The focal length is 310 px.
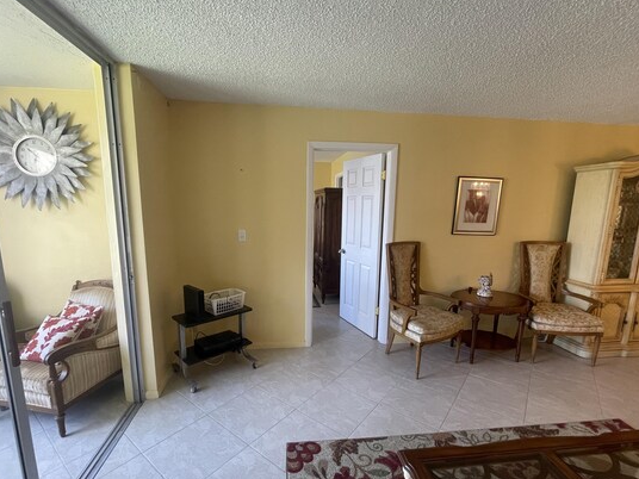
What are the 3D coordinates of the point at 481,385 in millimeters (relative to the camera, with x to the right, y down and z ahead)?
(1358, 1235, 2573)

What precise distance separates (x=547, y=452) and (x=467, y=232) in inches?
92.3

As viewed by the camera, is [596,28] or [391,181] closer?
[596,28]

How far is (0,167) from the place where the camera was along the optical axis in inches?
87.5

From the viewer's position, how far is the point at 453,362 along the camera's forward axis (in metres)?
2.96

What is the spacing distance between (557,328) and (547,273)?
64cm

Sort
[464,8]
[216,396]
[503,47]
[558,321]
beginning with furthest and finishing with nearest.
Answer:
[558,321]
[216,396]
[503,47]
[464,8]

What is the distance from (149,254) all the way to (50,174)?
102cm

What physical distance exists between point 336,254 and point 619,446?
11.6 ft

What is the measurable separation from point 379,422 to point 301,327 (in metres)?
1.31

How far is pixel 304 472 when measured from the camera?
1.66 metres

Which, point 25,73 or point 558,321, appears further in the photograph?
point 558,321

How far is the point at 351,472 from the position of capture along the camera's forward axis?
167 cm

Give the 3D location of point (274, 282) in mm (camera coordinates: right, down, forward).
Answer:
(-446, 442, 3091)

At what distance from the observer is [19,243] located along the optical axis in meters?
2.33

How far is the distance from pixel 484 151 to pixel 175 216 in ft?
10.2

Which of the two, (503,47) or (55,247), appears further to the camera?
(55,247)

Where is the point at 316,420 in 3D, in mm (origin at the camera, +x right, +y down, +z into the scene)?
(-22, 1257, 2102)

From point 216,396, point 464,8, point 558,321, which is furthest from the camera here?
point 558,321

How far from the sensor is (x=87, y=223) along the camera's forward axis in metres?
2.54

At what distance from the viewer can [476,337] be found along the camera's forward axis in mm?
3060

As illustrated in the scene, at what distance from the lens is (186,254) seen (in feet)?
9.50

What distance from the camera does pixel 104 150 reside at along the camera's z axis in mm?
2009
